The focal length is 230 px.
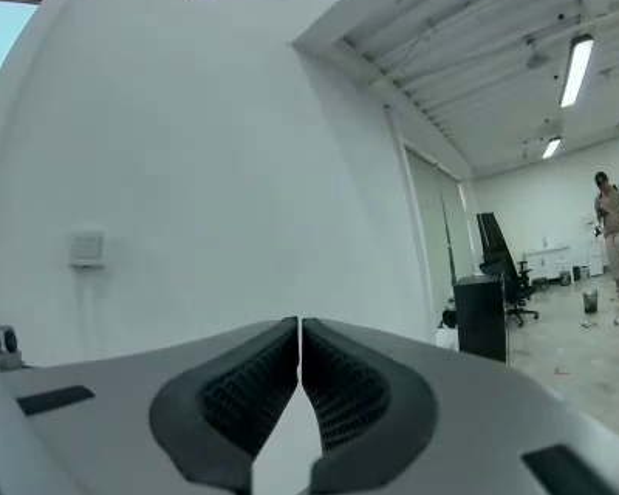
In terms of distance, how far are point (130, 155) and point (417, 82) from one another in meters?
2.342

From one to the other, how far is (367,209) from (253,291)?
84.6 cm

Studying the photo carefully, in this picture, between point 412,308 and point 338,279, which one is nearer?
point 338,279

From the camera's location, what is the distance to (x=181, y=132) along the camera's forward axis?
631 mm

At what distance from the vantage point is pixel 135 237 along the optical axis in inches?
21.17

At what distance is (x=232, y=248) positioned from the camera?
73.8 cm

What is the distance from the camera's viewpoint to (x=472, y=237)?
443.2 cm

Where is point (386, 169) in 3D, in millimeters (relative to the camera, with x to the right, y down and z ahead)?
(566, -557, 1596)

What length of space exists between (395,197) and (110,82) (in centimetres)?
171.7

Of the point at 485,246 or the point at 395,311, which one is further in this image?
the point at 485,246

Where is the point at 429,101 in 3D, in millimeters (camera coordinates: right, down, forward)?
(1321, -1522, 2050)

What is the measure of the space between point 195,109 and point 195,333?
2.389 ft

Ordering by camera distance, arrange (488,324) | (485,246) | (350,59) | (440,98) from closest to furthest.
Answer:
(350,59), (488,324), (440,98), (485,246)

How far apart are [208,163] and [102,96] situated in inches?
15.59

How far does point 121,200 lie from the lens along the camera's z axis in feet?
1.683

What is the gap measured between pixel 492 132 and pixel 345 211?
3374 mm

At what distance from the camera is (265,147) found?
2.820 ft

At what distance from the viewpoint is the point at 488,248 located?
4189 mm

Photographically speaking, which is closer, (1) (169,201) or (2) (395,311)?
(1) (169,201)

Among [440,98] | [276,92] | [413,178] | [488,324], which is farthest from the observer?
[413,178]

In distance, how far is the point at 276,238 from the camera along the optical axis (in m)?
0.861

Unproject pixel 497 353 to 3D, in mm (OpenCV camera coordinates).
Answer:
(1539, 934, 1616)

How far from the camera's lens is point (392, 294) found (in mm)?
1420
